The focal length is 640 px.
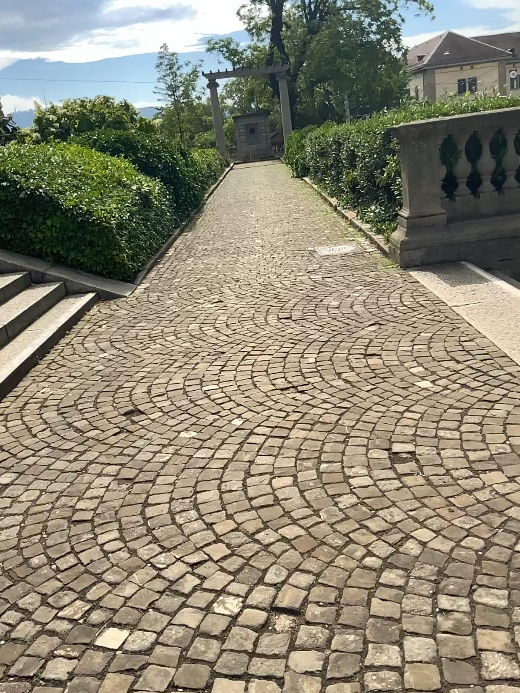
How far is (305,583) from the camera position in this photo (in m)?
2.18

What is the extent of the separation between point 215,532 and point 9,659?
2.74 ft

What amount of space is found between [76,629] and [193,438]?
1.40m

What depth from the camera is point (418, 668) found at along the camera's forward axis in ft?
5.83

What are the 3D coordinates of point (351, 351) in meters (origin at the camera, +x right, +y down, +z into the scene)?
(0.63, 0.03, 4.43)

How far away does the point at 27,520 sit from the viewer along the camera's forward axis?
9.36ft

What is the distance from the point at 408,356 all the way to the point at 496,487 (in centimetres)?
167

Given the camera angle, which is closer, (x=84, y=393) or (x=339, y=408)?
(x=339, y=408)

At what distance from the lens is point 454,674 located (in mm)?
1742

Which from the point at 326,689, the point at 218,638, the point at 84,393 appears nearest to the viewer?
the point at 326,689

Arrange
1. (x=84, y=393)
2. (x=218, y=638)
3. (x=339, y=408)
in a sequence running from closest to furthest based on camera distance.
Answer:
(x=218, y=638), (x=339, y=408), (x=84, y=393)

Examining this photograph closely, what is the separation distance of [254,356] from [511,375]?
68.3 inches

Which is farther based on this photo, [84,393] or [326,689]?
[84,393]

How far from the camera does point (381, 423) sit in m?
3.32

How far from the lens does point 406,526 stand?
2.43m

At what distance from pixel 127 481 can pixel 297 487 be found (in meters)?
0.83

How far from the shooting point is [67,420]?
12.9ft

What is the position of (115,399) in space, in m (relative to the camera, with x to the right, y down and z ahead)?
(-0.94, 0.34, 4.18)

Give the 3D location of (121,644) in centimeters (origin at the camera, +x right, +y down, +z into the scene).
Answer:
(-44, 94, 203)

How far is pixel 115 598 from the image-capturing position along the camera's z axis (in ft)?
7.34

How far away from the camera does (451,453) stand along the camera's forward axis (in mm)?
2930

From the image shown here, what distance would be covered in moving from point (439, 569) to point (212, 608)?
77 centimetres
